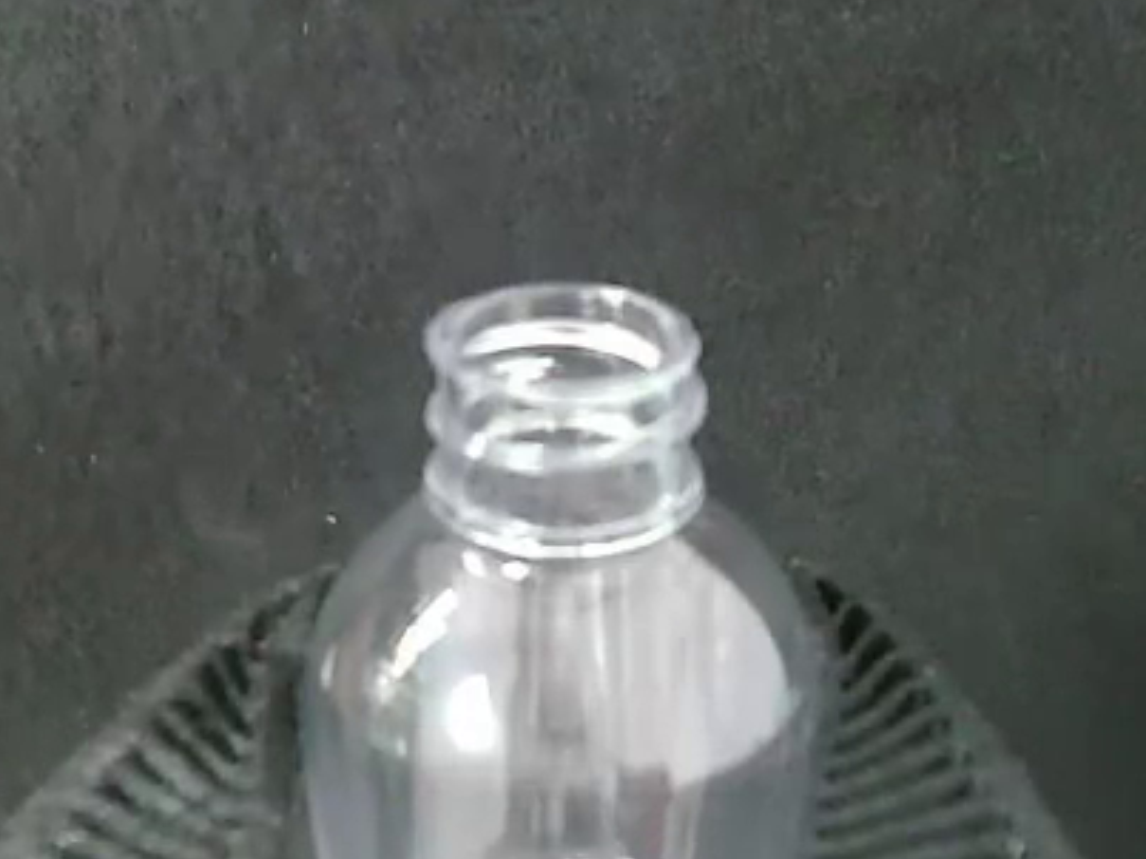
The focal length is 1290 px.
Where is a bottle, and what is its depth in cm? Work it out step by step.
Position in the image: (558, 681)
Endpoints: (302, 711), (809, 711)
Size in the image = 809 − 302 = 507 px
Actual size ≈ 4.3 cm
Depth = focal length × actual size / size in the image = 1290 × 4.3 / 507 = 10.9 cm
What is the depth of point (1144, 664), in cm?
21.3
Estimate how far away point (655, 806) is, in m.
0.104
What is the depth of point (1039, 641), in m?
0.213
